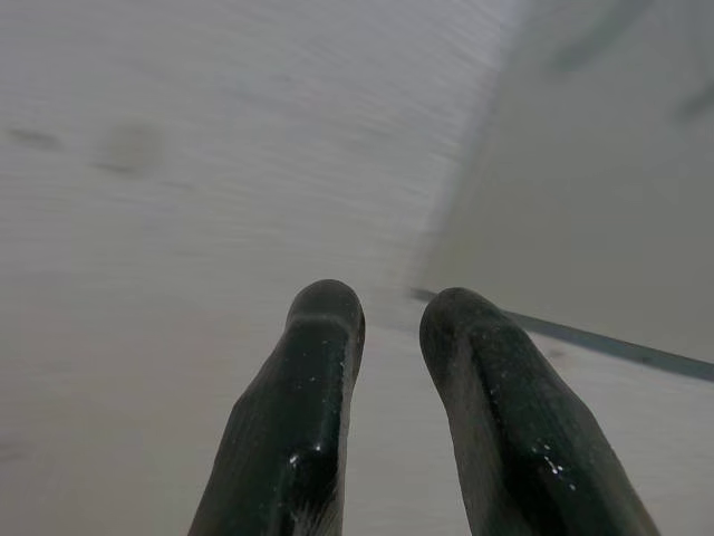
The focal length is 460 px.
### Distance of the spot at (x=393, y=178) from the lens?
226 mm

### From this vantage point, how far off is the spot at (x=446, y=98)?
214 mm

### What's the z-distance of the spot at (x=565, y=26) from the camera?
202 mm

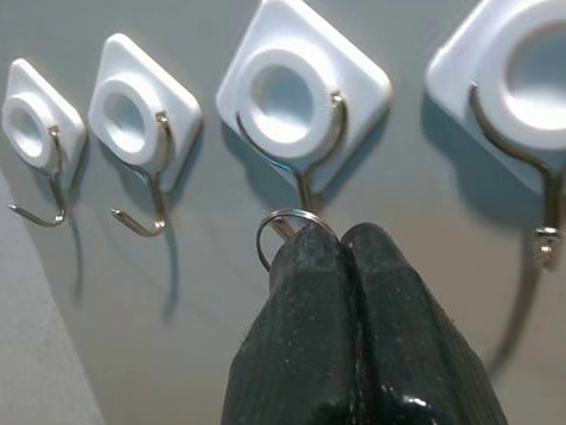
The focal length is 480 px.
### Distance of the spot at (x=103, y=154) from the lens?
196 mm

### From this vantage point, how far off is the spot at (x=547, y=89)?
95 mm

### What's the z-distance of the spot at (x=497, y=274) from the camera?
127 mm

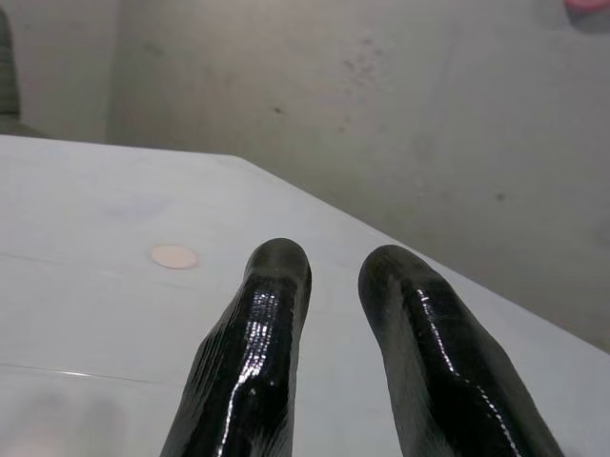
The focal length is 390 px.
### Distance of the spot at (x=285, y=317) from the lens?
66 mm

### From this vantage point, how far off is the spot at (x=337, y=36)?
871 mm

### What's the z-distance of the spot at (x=476, y=28) from the camera?
773 mm

